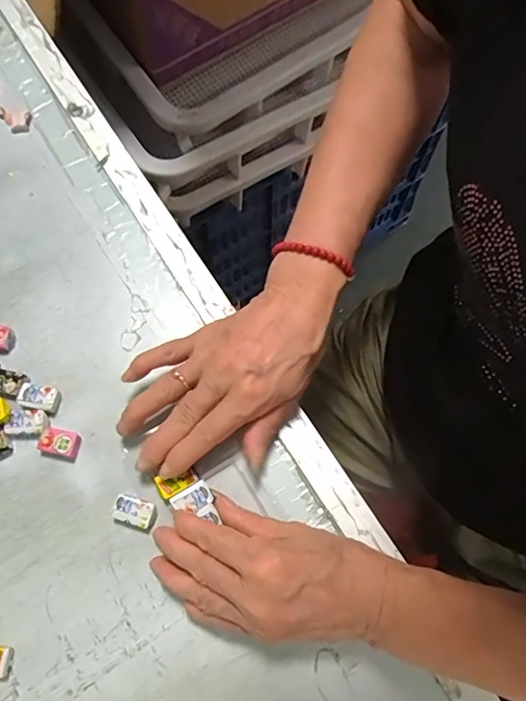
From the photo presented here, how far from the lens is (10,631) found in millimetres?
285

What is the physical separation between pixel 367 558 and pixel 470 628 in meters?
0.059

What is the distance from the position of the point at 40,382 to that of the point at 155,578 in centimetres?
16.0

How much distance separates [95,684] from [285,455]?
18.6cm

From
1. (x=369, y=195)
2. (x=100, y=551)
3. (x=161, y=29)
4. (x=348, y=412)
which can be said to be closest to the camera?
(x=100, y=551)

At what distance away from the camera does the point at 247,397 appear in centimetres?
29.8

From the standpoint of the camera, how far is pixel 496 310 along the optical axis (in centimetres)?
25.6

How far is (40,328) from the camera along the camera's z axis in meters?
0.362

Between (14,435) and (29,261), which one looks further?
(29,261)

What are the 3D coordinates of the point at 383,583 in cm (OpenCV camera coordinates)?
(6.5, 12.6, 25.1)

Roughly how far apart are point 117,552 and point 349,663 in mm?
162

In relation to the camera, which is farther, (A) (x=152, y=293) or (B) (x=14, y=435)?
(A) (x=152, y=293)

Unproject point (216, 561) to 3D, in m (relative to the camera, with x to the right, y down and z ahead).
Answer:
(-0.027, 0.121, 0.264)

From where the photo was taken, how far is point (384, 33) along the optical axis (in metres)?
0.340

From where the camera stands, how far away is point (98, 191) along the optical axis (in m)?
0.411

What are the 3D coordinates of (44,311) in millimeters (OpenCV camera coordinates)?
(-165, -27, 369)

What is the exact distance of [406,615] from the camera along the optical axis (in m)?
0.242

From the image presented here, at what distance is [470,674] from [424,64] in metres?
0.355

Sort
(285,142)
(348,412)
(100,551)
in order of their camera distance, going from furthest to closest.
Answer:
(285,142), (348,412), (100,551)

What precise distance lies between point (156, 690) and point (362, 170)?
352mm

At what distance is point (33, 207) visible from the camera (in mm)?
403

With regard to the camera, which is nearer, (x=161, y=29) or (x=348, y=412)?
(x=348, y=412)

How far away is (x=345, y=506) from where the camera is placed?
315mm
